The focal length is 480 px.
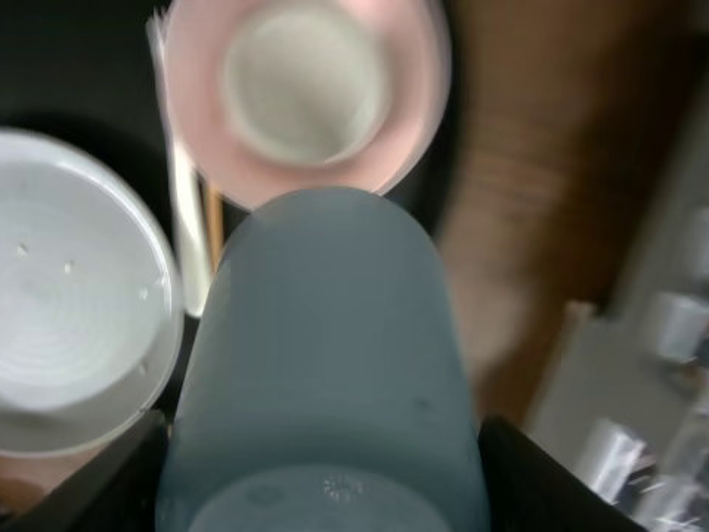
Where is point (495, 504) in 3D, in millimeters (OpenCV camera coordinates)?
(25, 42, 86)

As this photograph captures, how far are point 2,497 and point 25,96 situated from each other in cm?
28.9

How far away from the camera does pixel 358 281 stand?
0.09 m

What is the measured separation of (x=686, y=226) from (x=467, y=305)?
0.370 ft

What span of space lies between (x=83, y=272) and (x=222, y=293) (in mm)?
220

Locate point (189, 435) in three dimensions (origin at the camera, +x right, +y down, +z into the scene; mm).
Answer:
(-26, 27, 75)

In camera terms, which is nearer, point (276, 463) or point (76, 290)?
point (276, 463)

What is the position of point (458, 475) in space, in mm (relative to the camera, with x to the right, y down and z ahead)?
(16, 32, 75)

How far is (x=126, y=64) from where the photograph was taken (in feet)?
0.80

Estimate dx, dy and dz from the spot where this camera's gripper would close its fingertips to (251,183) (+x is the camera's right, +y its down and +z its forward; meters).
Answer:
(-0.042, -0.074, 0.131)

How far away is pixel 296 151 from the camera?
0.23 m

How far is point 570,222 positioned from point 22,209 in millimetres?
311

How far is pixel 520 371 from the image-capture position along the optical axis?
1.002ft

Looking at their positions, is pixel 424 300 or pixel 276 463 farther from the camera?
pixel 424 300

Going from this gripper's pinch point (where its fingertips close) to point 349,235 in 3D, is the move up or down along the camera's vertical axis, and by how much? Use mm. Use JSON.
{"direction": "up", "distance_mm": 41}

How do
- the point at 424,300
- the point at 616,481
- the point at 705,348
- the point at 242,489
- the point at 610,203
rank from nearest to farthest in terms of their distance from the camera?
the point at 242,489, the point at 424,300, the point at 705,348, the point at 616,481, the point at 610,203

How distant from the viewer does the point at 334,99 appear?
221 millimetres

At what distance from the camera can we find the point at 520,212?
27.4cm

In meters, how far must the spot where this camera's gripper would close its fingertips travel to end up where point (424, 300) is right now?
0.04

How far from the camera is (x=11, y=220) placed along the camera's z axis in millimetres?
261

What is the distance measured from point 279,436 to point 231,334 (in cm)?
2.3

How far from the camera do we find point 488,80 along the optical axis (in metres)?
0.25

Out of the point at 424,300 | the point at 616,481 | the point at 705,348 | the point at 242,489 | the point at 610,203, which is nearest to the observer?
the point at 242,489

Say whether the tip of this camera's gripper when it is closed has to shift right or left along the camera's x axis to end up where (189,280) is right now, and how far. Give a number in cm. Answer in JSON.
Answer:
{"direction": "left", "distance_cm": 8.8}

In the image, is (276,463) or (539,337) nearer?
(276,463)

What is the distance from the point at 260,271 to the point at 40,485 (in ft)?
1.16

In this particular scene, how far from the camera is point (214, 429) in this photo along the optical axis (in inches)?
2.85
